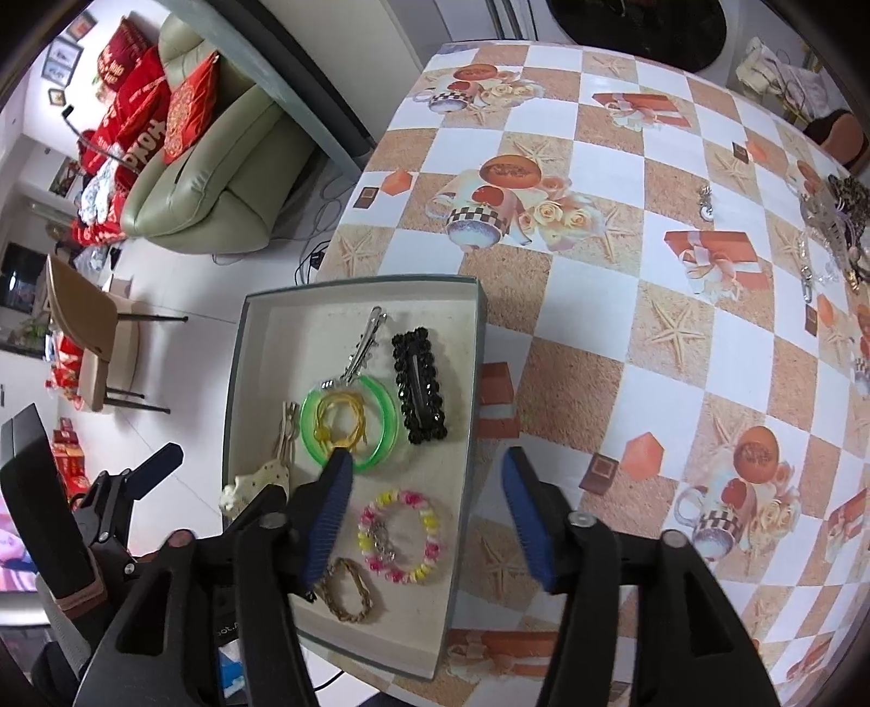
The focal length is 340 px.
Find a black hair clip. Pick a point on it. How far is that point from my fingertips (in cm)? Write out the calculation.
Where the fingertips would meet: at (429, 464), depth ≈ 12.9 cm
Black hair clip: at (412, 347), depth ≈ 23.5 cm
Ahead = object depth − fingertip depth = 23.5 − 12.9 = 10.6 cm
Right of the fingertips ≈ -1.1 cm
Down from the fingertips ≈ -5.4 cm
Total distance = √(ahead² + right² + down²) = √(10.6² + (-1.1)² + (-5.4)²) = 11.9 cm
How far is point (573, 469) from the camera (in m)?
0.195
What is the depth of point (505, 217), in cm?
23.5
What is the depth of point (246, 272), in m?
1.129
